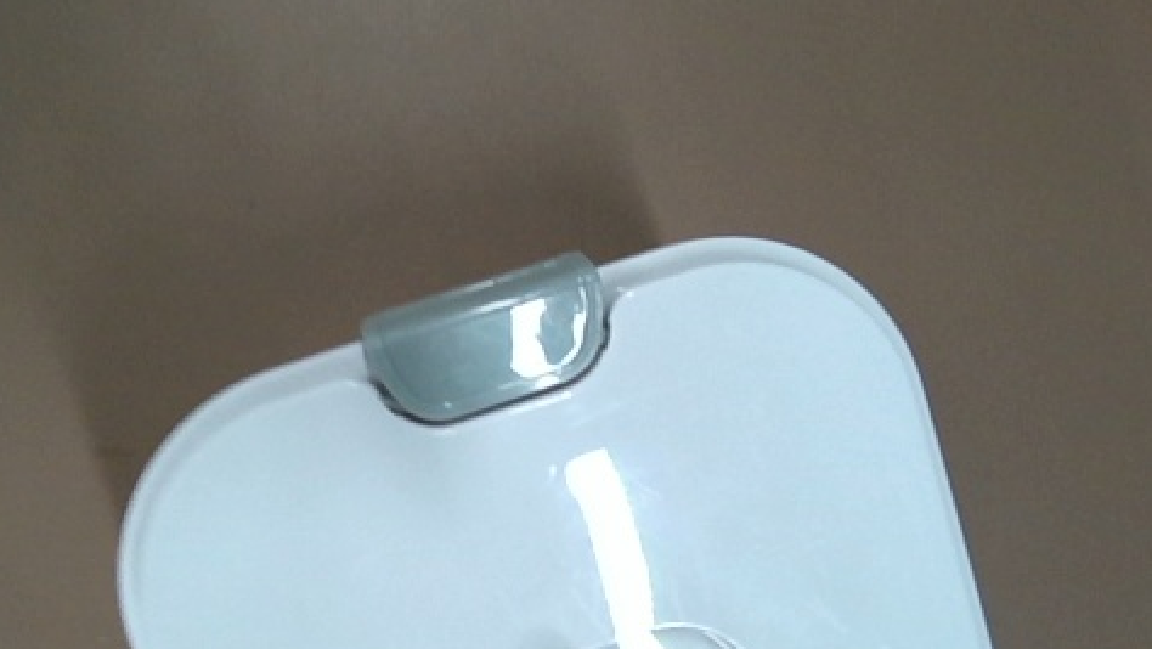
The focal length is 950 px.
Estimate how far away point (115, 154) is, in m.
0.385
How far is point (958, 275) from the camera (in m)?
0.428
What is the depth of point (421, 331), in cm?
24.7
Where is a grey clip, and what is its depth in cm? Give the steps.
Location: (453, 356)
Opposite edges: (374, 380), (603, 308)
Size in the image = √((603 - 374)² + (380 - 308)²) = 240 px
Physical size ≈ 6.4 cm
Depth = focal length · physical size / size in the image = 950 · 6.4 / 240 = 25.3 cm
